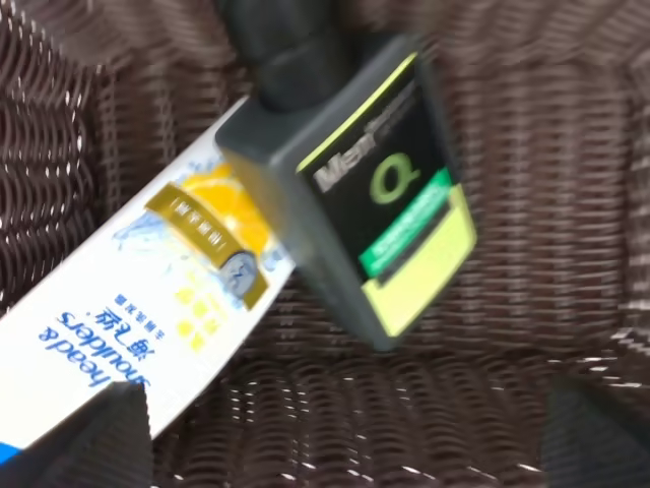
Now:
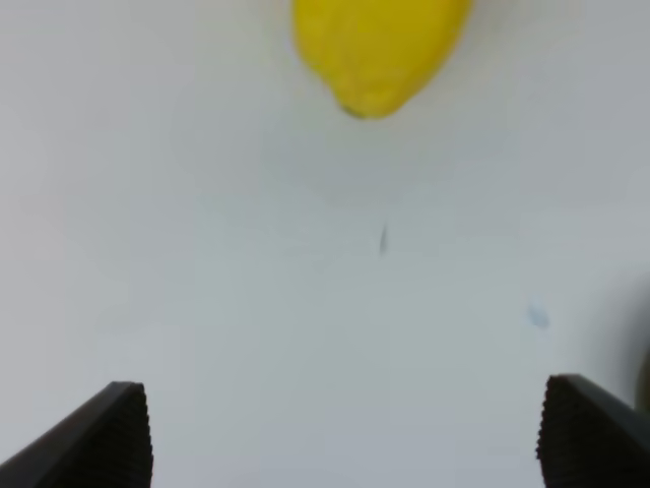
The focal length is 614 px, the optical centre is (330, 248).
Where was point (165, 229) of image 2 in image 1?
out of view
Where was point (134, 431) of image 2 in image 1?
on the gripper
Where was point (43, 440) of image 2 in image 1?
on the gripper
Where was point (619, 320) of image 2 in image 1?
out of view
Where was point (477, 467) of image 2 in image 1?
out of view
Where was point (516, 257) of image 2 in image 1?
out of view
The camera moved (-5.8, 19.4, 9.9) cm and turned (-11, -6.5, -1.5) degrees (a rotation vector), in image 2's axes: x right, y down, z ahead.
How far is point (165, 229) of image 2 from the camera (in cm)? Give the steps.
Match in image 1: out of view, so can't triangulate
Estimated depth ≈ 27.0 cm
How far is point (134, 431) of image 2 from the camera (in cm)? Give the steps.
Match in image 1: it moves with the camera, so can't triangulate
Estimated depth ≈ 11.3 cm
